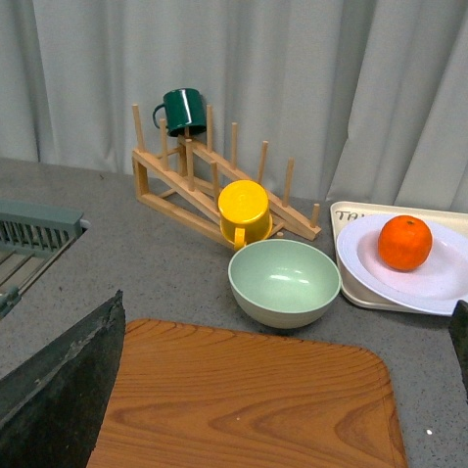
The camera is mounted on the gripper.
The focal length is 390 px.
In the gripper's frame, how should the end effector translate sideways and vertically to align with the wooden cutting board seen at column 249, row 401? 9 millimetres left, then 262 millimetres down
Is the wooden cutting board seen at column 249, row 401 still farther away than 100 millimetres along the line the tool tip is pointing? yes
